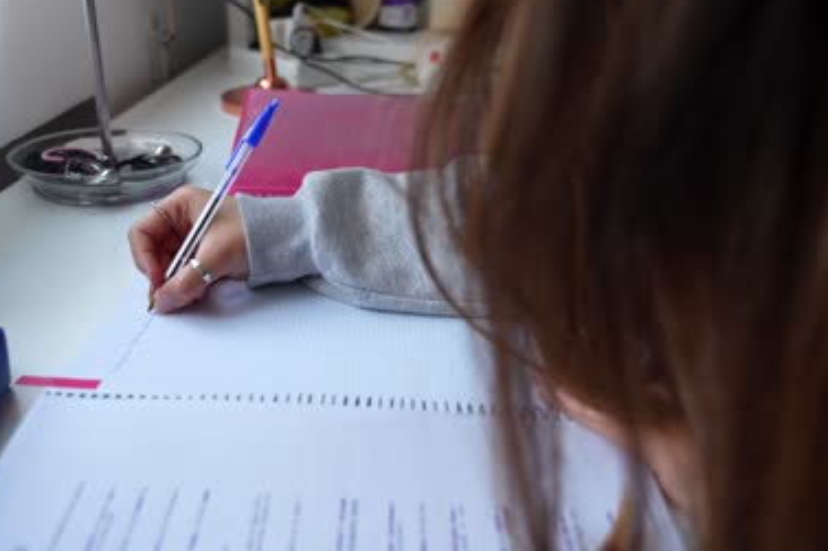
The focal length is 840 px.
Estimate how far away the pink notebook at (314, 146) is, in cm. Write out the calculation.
Opposite edges: (235, 140), (412, 148)
True size ≈ 14.9 cm
Size in the image = √((412 - 235)² + (148 - 140)²) = 177 px
Depth = focal length × true size / size in the image = 840 × 14.9 / 177 = 70.7 cm
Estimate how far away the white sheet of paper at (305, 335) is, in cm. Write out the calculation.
Opposite edges: (81, 351), (480, 361)
True size ≈ 22.1 cm
Size in the image = √((480 - 81)² + (361 - 351)²) = 399 px
Depth = focal length × true size / size in the image = 840 × 22.1 / 399 = 46.5 cm
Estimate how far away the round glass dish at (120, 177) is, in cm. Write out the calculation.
Opposite edges: (6, 156), (200, 156)
True size ≈ 16.3 cm
Size in the image = 200 - 6 = 194 px
Depth = focal length × true size / size in the image = 840 × 16.3 / 194 = 70.6 cm
